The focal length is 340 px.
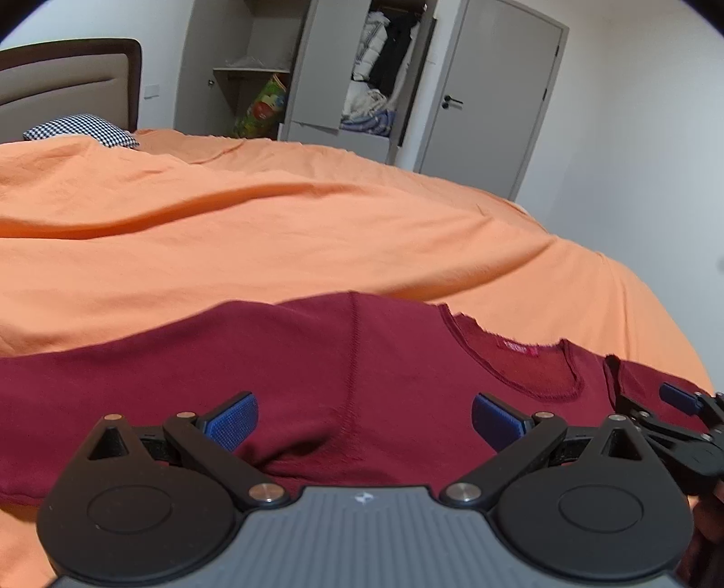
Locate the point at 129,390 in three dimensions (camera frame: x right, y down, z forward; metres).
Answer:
(-0.149, 0.048, 0.171)

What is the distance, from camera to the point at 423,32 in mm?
1801

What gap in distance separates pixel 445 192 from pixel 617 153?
1612mm

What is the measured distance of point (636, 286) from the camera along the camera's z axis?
0.589 m

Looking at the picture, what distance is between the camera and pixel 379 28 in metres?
1.940

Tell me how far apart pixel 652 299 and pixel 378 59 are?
2506 millimetres

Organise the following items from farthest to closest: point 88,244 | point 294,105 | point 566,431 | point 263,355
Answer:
point 294,105 → point 88,244 → point 263,355 → point 566,431

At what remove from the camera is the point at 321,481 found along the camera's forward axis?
0.168m

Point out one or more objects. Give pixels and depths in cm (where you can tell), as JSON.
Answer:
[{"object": "small red label", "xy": [518, 348], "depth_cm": 31.6}, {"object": "orange bedspread", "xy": [317, 235], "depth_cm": 40.4}, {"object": "padded headboard", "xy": [68, 86]}, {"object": "open grey wardrobe", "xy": [317, 73], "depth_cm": 205.4}, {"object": "black-and-white checked pillow", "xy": [84, 129]}, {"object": "closed grey door", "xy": [489, 100], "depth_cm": 209.8}]

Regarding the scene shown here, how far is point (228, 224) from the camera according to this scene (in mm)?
388

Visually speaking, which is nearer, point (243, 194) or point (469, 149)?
point (243, 194)

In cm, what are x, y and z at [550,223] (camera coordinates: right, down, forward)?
(156.5, -77.2, 251.6)

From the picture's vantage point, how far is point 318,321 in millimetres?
253

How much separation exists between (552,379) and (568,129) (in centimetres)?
281.1

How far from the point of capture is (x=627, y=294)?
0.529 m

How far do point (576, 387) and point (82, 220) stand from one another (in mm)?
581

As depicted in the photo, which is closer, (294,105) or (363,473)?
(363,473)

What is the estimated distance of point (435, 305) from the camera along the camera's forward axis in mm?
323
